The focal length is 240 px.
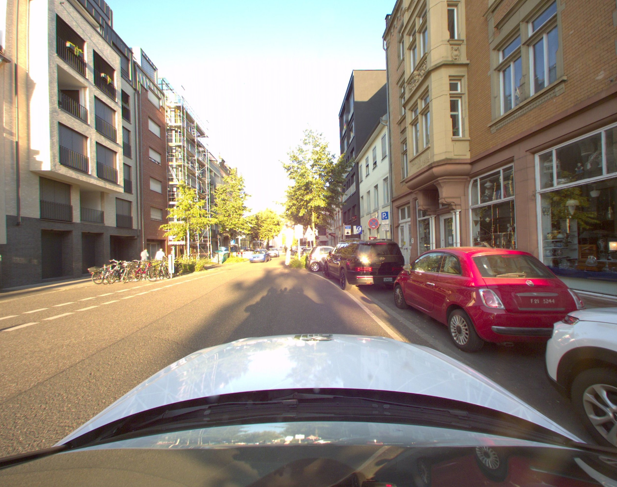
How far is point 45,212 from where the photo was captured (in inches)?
511

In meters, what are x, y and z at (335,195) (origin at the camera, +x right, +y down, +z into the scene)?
(2.21, -3.89, 19.27)

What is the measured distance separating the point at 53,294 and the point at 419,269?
1314cm

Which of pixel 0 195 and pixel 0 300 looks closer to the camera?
pixel 0 300

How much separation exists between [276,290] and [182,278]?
7614 mm

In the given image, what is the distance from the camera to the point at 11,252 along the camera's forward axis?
11.3 meters

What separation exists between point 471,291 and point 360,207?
21826mm

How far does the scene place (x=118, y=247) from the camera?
64.8 feet

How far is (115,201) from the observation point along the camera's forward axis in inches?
706

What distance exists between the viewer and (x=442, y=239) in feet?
35.1

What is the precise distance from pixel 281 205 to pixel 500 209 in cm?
1445

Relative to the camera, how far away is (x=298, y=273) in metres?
13.2

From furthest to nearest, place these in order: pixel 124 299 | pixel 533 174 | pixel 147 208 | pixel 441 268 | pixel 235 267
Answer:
pixel 147 208
pixel 235 267
pixel 124 299
pixel 533 174
pixel 441 268

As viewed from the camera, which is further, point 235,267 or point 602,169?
point 235,267

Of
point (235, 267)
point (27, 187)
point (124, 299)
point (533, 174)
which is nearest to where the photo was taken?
point (533, 174)

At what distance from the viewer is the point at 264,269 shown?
16327 millimetres

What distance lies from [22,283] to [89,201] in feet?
23.4

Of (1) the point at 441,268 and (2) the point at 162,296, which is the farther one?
(2) the point at 162,296

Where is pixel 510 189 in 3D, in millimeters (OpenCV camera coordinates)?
(6594, -1720, 7638)

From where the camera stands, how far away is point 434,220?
10.9 m

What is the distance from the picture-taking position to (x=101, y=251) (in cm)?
1661

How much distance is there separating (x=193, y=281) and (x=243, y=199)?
16.5 meters

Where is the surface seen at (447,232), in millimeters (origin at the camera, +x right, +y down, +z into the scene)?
(6411, -512, 10778)
